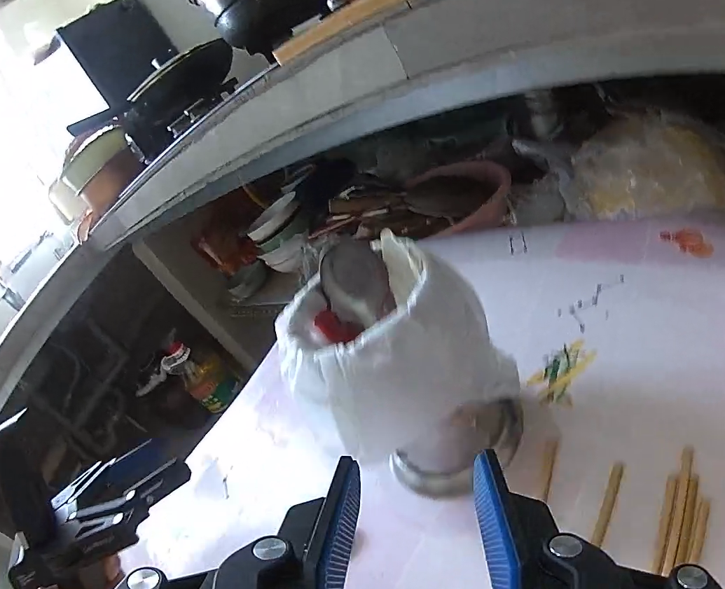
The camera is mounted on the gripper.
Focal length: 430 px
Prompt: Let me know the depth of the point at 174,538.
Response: 40.5 cm

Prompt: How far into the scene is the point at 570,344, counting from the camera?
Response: 33.9 cm

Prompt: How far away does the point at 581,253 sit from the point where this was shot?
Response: 40.9 cm

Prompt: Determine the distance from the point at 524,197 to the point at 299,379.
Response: 45.3 cm

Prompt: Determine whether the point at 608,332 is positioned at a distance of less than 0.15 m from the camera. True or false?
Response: false

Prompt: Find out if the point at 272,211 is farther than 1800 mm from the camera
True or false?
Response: false

